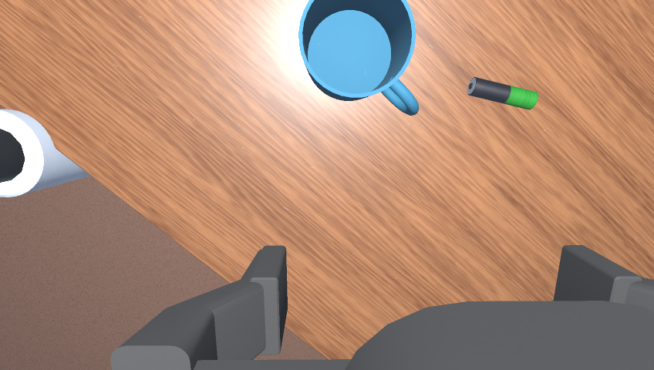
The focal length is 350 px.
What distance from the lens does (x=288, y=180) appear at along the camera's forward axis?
0.382 meters

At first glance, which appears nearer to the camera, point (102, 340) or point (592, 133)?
point (592, 133)

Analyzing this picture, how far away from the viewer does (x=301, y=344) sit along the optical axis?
1177 mm

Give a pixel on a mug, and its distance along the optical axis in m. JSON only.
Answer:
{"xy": [359, 48], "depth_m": 0.351}

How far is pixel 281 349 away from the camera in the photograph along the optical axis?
1.181 m

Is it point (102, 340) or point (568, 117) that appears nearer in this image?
point (568, 117)

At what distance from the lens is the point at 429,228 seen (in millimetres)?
394

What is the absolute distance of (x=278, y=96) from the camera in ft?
1.195

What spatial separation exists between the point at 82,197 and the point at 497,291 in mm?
1153

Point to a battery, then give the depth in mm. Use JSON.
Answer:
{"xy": [502, 93], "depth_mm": 347}

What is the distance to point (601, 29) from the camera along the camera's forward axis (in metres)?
0.353

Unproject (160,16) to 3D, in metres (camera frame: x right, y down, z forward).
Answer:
(-0.165, -0.166, 0.348)

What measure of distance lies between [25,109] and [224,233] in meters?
0.240

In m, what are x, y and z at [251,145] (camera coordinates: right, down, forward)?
(-0.080, -0.042, 0.374)

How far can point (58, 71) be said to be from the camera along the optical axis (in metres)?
0.358

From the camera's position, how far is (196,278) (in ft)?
3.698

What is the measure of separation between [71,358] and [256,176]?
1.267 meters

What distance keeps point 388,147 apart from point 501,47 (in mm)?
150
